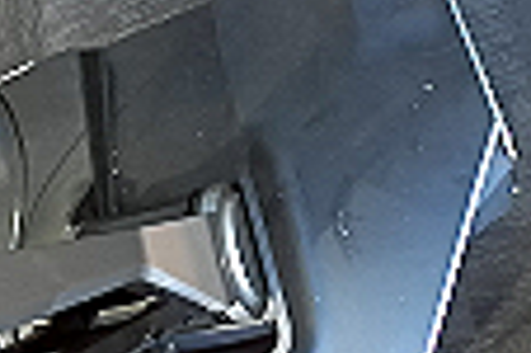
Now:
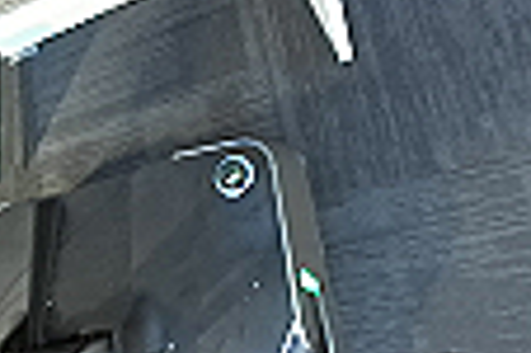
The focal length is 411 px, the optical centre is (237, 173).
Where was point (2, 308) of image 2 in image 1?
[57, 181]
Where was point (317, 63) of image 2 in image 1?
out of view
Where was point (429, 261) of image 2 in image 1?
out of view
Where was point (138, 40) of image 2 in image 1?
out of view
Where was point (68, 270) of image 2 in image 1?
[135, 129]
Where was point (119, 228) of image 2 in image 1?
[198, 67]
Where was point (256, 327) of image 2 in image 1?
[435, 139]
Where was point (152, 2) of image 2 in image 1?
out of view
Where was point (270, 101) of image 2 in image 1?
out of view
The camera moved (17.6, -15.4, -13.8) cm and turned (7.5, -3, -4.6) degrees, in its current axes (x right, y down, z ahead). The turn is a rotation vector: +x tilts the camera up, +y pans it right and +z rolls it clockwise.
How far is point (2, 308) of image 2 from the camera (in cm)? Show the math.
Same point in image 1: (57, 181)
Lens distortion: small
Corrected for the turn = (57, 181) rotated by (-7.5, 3, 4.6) degrees = (78, 221)
Disparity in y = 221 - 308 = -87 px
Pixels from centre = 221 - 173 = 48 px
Depth = (focal length * move down - pixels from centre * move ahead) / disparity = (411 * (-15.4) - 48 * (-13.8)) / (-87) = (-6329.4 - (-662.4)) / (-87) = -5667 / (-87) = 65.1 cm
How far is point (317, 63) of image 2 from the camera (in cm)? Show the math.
Same point in image 1: out of view, so can't triangulate
Depth by eye ≈ 83.8 cm
